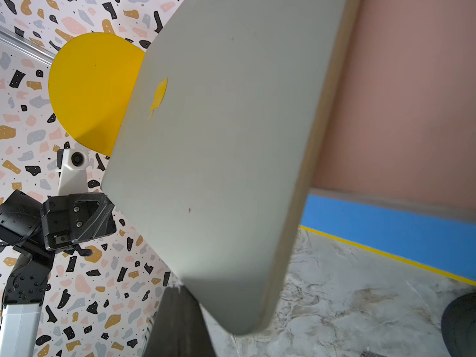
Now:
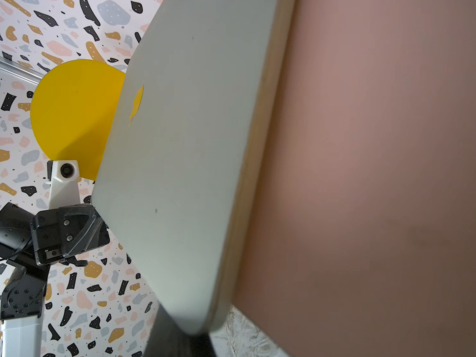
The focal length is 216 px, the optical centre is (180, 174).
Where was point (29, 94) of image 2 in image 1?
[39, 72]
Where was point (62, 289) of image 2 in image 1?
[61, 272]
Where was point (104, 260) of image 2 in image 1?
[104, 246]
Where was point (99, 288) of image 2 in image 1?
[98, 273]
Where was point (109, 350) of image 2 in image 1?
[105, 336]
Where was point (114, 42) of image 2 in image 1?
[132, 21]
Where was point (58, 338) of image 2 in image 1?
[55, 320]
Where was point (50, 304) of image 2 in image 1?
[48, 286]
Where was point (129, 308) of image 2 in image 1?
[126, 295]
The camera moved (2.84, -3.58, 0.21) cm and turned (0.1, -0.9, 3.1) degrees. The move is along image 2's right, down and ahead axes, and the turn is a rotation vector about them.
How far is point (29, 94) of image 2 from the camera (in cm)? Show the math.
In image 1: (39, 72)
Lens distortion: small, but non-square pixels can throw off triangulation
Depth by eye ≈ 69.3 cm
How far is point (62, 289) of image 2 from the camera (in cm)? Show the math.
In image 1: (61, 272)
Lens distortion: small, but non-square pixels can throw off triangulation
Depth by eye ≈ 74.3 cm
